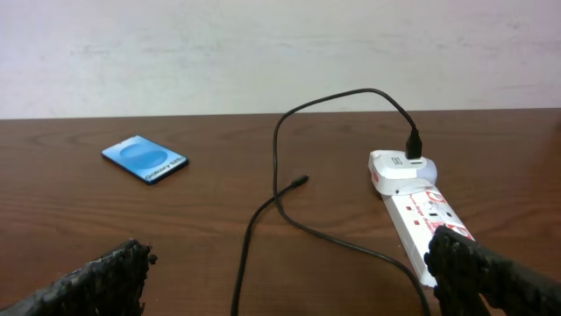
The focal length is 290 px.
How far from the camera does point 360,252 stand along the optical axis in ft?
0.971

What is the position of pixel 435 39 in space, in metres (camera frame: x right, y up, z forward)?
(0.294, 0.218, 0.527)

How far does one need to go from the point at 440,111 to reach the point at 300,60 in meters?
0.309

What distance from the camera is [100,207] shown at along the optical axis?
0.374 metres

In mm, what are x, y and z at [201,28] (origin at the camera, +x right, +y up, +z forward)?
(-143, 240, 530)

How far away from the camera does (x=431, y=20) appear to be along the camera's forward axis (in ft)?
1.675

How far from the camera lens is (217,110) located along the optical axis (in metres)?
0.614

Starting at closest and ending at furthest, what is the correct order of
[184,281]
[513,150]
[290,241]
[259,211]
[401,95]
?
[184,281] → [290,241] → [259,211] → [513,150] → [401,95]

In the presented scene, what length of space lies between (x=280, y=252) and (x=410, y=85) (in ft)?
1.479

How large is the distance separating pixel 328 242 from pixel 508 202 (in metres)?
0.238

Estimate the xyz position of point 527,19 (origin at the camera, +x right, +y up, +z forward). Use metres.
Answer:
(0.447, 0.245, 0.506)

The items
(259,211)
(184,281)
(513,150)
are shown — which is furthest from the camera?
(513,150)

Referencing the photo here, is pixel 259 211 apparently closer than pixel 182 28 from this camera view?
Yes

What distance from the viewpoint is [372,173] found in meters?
0.358

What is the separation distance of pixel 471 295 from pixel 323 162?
1.195 feet

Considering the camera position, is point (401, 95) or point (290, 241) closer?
point (290, 241)

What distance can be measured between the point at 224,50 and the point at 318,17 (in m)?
0.186

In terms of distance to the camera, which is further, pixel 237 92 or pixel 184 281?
pixel 237 92

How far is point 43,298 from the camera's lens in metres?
0.060

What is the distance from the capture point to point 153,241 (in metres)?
0.322

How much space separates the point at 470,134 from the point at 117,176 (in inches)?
23.28

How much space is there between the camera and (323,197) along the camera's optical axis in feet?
1.218

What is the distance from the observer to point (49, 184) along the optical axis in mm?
424
